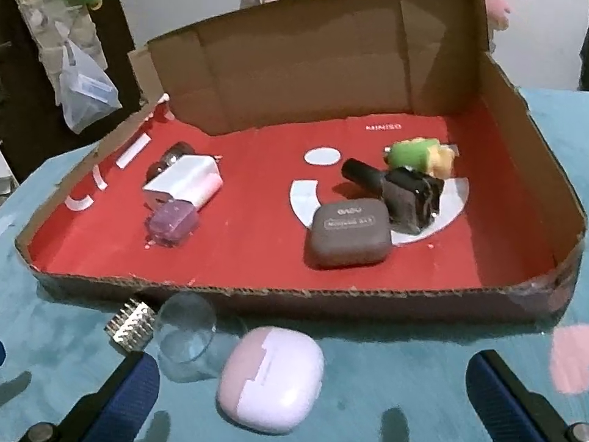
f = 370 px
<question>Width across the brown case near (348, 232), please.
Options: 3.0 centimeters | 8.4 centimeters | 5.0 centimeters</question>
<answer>5.0 centimeters</answer>
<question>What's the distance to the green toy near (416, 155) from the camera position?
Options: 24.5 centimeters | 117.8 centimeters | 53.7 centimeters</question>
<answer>24.5 centimeters</answer>
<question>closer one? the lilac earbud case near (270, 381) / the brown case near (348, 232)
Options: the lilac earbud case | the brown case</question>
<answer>the lilac earbud case</answer>
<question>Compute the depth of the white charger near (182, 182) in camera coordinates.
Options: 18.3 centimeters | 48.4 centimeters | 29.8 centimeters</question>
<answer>29.8 centimeters</answer>
